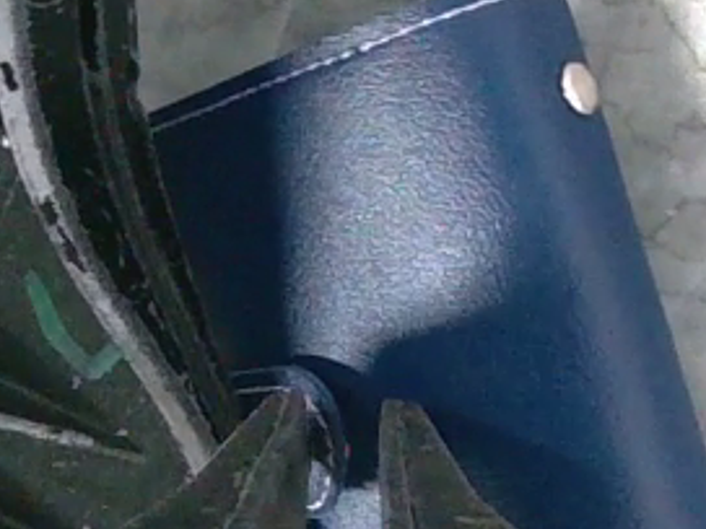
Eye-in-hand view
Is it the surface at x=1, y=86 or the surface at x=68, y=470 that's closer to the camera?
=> the surface at x=1, y=86
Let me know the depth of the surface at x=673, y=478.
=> 5.6 inches
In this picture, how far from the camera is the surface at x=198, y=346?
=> 6.3 inches
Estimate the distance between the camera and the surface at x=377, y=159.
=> 5.8 inches
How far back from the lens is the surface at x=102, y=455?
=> 6.2 inches
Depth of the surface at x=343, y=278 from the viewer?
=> 6.1 inches
